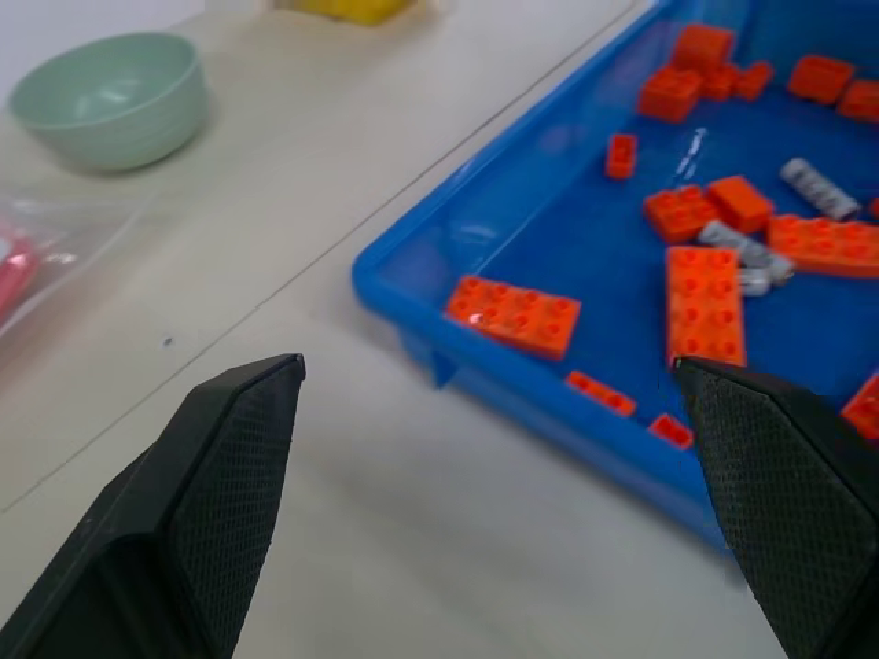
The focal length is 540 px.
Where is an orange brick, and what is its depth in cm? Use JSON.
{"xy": [743, 206], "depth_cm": 28.2}
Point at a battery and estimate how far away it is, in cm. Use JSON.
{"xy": [816, 188], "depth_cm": 28.9}
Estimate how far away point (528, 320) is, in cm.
25.0
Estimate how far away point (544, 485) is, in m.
0.221
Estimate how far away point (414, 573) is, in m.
0.204
